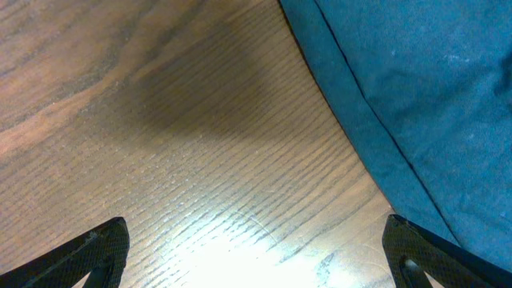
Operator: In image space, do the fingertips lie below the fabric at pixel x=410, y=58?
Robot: yes
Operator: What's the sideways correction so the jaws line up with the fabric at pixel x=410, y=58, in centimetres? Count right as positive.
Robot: +10.9
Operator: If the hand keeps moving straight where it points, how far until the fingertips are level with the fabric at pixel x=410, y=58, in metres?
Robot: 0.118
